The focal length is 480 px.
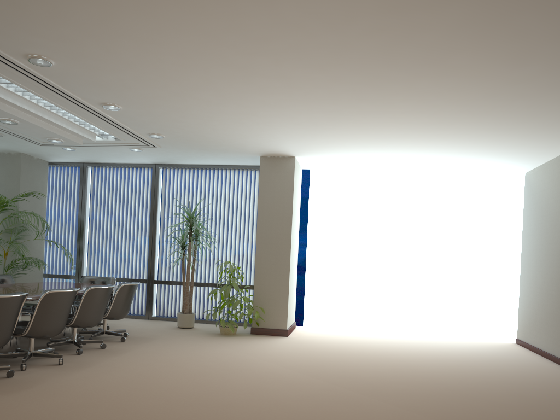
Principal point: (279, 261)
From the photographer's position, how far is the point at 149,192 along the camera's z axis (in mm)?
9538

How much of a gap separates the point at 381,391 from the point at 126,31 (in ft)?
13.2

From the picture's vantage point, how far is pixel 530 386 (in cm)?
542

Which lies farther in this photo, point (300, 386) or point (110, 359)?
point (110, 359)

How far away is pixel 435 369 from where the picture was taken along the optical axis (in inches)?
239

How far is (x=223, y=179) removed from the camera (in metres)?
9.30

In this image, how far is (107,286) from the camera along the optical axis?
616cm

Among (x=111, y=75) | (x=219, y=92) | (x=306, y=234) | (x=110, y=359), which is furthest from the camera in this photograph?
(x=306, y=234)

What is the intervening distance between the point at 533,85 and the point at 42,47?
446 cm

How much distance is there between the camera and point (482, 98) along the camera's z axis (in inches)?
195

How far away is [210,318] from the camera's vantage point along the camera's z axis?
366 inches

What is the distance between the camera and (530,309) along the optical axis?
26.3 feet

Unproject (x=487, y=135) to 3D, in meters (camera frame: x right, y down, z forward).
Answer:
(2.70, -1.64, 6.28)

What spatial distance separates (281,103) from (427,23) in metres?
2.20

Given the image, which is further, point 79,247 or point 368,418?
point 79,247

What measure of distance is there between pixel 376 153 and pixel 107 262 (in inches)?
222

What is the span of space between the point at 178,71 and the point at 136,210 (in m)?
5.35

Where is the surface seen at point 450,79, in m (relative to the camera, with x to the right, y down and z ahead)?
(1.58, -1.69, 4.47)

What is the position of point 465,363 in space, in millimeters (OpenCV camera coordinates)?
(2535, 1394, 6584)

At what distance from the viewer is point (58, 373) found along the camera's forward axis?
5016 millimetres

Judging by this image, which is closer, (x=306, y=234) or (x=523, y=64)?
(x=523, y=64)

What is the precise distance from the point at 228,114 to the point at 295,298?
13.6 feet

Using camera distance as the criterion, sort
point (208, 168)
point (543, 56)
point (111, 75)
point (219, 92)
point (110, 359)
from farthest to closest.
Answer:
1. point (208, 168)
2. point (110, 359)
3. point (219, 92)
4. point (111, 75)
5. point (543, 56)
